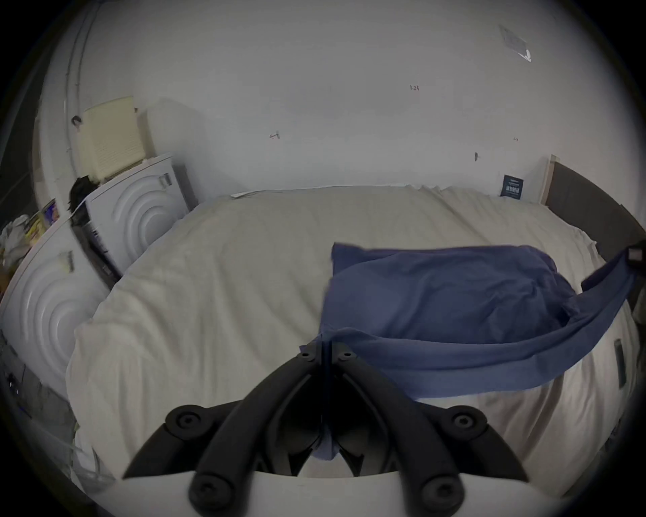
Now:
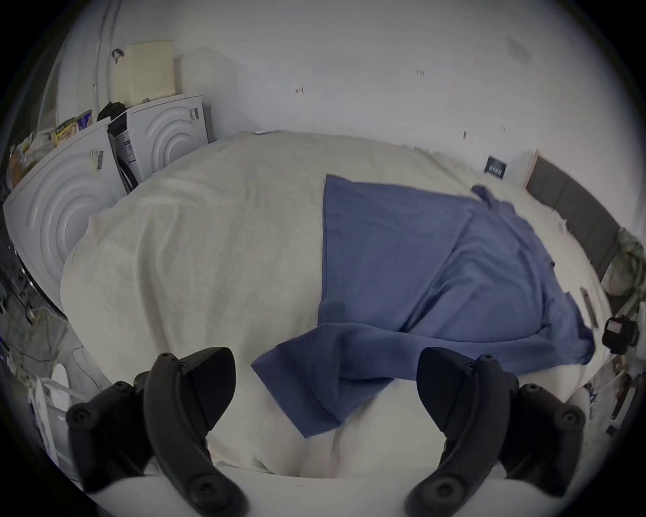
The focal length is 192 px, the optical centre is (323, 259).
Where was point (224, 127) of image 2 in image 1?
[203, 187]
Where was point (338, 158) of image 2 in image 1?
[322, 251]
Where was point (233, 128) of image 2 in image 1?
[212, 187]
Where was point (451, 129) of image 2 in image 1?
[459, 152]
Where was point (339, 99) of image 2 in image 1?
[322, 139]
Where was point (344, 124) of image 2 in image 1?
[333, 168]
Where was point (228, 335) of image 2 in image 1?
out of view
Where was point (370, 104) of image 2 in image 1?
[359, 138]
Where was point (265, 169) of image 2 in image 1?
[223, 297]
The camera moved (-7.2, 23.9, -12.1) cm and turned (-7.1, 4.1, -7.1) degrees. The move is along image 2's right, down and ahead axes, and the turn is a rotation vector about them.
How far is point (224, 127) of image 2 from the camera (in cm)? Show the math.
Same point in image 1: (203, 187)
Lens distortion: too large to triangulate
Depth ~ 98.3 cm
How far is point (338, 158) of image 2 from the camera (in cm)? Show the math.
Same point in image 1: (322, 251)
Lens distortion: too large to triangulate
Depth ~ 53.6 cm
